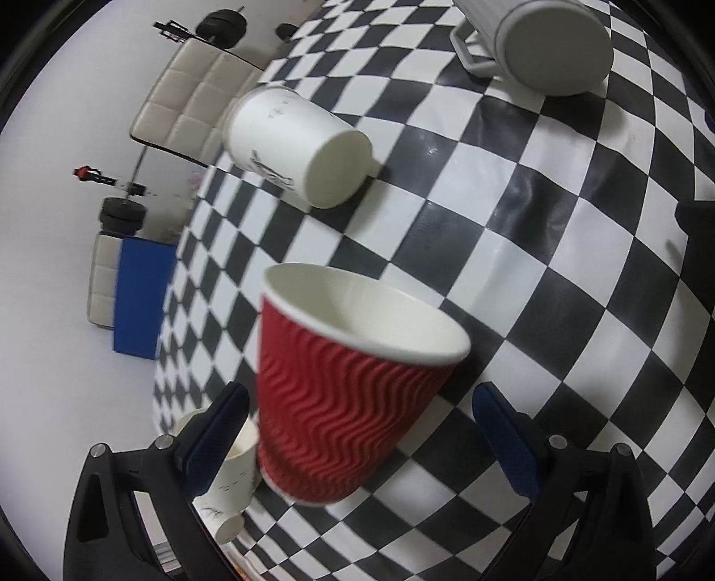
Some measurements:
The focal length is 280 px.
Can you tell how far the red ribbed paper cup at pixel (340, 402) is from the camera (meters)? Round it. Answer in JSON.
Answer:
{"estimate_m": 0.10}
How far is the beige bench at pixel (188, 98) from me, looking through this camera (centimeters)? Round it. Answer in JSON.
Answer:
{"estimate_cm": 61}
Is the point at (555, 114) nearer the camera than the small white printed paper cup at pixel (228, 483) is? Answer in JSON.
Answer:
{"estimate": true}
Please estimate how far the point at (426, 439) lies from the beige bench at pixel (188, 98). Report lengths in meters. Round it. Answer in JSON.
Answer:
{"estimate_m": 1.09}
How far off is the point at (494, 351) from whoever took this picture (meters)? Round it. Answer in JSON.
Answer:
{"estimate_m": 0.15}
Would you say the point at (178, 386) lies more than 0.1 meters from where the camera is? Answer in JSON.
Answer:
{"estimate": true}
